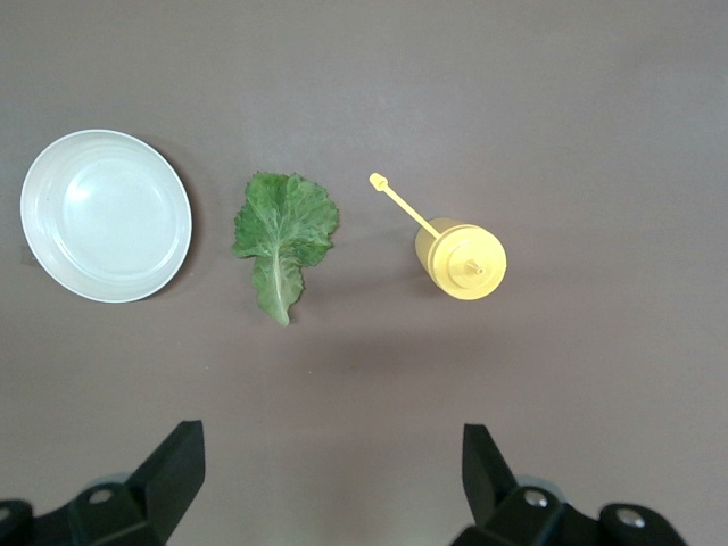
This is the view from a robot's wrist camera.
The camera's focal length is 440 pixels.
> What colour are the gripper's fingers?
The gripper's fingers are black.
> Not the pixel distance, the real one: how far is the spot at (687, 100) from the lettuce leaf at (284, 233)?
The estimated distance from the lettuce leaf at (284, 233) to the spot at (687, 100) is 48.0 cm.
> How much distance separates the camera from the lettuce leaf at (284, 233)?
From the look of it, the lettuce leaf at (284, 233) is 50.8 cm from the camera.
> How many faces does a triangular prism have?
Five faces
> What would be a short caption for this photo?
Three items set out before a gripper
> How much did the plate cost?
Can't tell from the photo
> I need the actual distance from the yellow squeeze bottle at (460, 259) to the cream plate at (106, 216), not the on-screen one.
The direct distance between the yellow squeeze bottle at (460, 259) and the cream plate at (106, 216) works out to 42.6 cm.
